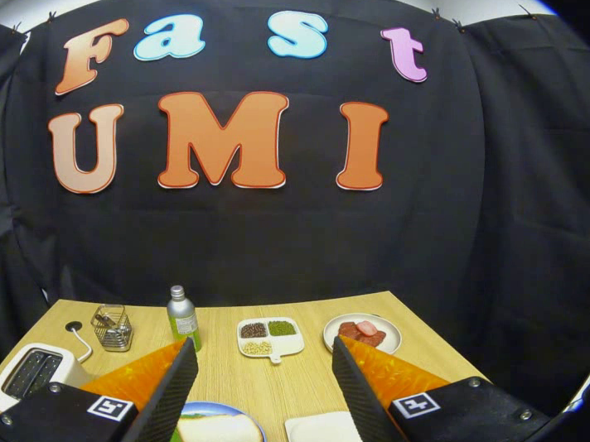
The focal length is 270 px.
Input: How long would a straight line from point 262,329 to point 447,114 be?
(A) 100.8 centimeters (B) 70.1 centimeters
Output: A
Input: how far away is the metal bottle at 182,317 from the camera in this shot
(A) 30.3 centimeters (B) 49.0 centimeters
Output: B
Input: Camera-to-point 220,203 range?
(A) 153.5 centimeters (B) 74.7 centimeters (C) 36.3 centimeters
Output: B
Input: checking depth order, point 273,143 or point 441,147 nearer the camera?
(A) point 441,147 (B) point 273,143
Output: B
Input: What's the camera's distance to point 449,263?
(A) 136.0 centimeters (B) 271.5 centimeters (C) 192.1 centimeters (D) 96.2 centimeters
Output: D
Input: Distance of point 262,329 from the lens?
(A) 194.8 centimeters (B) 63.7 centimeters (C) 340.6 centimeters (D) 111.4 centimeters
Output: B
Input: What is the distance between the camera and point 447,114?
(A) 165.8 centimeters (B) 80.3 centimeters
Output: B
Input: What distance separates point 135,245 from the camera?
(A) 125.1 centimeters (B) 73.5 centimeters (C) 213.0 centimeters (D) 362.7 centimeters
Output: B
